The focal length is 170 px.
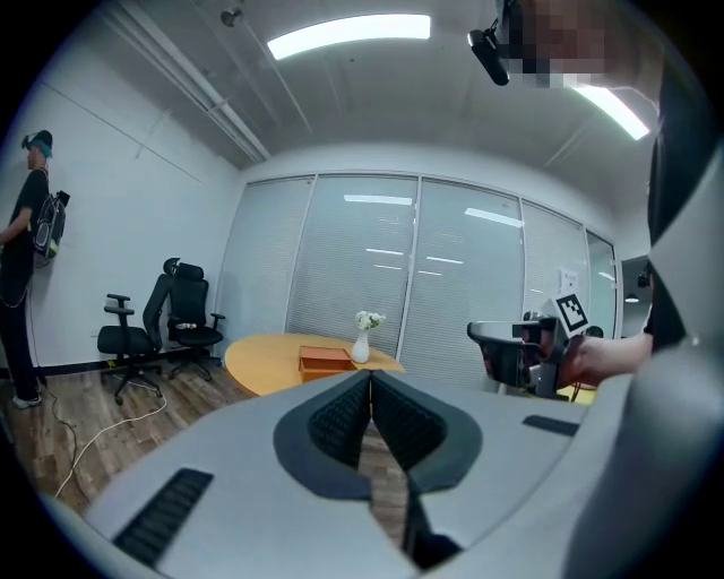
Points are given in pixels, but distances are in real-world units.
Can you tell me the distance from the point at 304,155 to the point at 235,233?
128.8 cm

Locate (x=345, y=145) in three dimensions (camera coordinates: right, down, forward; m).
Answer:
(-0.218, -1.680, 1.650)

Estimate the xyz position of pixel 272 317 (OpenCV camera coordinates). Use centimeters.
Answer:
(-93.8, 29.4, 160.3)

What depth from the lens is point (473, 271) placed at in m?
1.355

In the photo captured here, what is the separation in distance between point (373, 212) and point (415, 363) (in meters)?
1.426

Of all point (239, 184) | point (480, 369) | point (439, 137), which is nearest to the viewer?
point (480, 369)

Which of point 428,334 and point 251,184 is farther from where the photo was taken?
point 251,184

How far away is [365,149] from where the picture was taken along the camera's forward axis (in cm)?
160.4

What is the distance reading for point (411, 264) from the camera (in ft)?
4.708

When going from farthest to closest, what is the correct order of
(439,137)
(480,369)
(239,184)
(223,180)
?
(239,184)
(223,180)
(439,137)
(480,369)

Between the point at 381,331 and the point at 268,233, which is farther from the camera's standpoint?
the point at 268,233

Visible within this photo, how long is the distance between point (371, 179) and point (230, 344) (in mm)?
2451

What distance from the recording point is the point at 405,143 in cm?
154.7

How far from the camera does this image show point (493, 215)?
136.2 centimetres

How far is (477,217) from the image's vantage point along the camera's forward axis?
1385 mm

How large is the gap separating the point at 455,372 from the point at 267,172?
10.063 feet

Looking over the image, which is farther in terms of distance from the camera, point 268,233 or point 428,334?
point 268,233

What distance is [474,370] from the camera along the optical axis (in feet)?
4.182

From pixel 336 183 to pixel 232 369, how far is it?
1.812 meters

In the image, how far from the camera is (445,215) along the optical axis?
1.433 meters

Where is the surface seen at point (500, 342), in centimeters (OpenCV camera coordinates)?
(19.5, 7.7, 20.1)

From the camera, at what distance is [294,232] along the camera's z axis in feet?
5.397

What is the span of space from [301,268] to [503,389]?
218.1 centimetres
